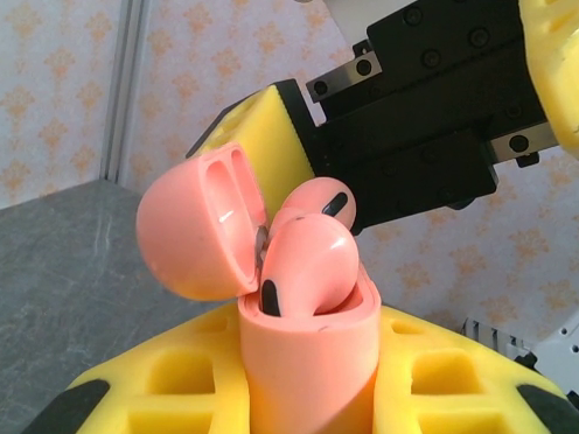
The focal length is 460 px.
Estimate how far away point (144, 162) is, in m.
0.919
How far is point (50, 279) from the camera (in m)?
0.584
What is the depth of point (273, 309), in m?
0.063
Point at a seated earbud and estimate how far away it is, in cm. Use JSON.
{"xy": [312, 263], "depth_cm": 6.6}
